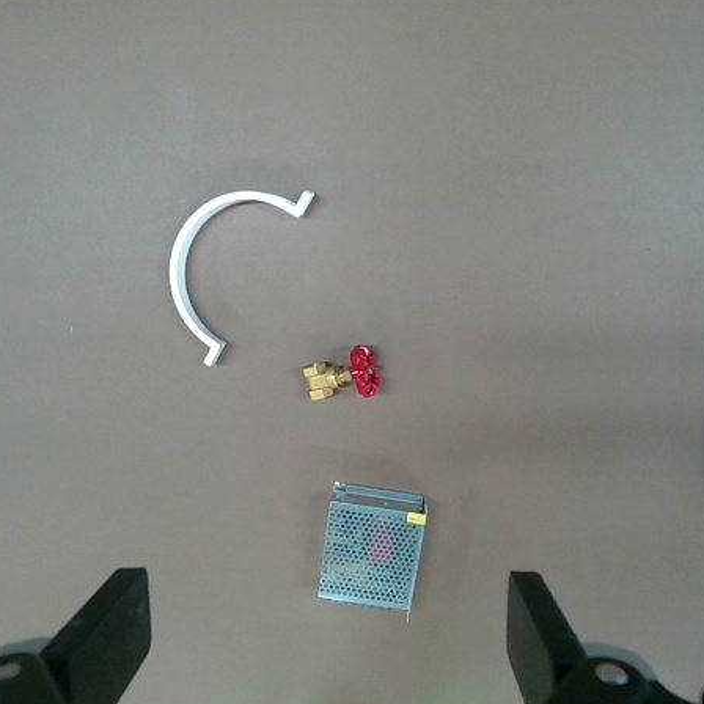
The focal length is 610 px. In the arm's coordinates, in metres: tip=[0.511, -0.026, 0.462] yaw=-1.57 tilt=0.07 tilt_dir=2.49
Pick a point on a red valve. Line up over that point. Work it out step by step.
Red valve: at (366, 368)
Spot straight below the gripper: (376, 370)
Gap right in the image: about -0.008 m
Gap up in the image: about 0.004 m
Image right, in the arm's axes = (cos(yaw), sin(yaw)) = (cos(-1.57), sin(-1.57)) = (0.001, -1.000)
Image up, in the arm's axes = (-sin(yaw), cos(yaw)) = (1.000, 0.001)
Move = gap right * image right + gap up * image up = -0.008 * (0.001, -1.000) + 0.004 * (1.000, 0.001) = (0.004, 0.008) m
New position = tip + move = (0.511, -0.026) + (0.004, 0.008) = (0.515, -0.018) m
Length of the move = sqrt(0.004^2 + 0.008^2) = 0.009 m
Already lined up (within 0.02 m)? 0.009 < 0.02, so yes
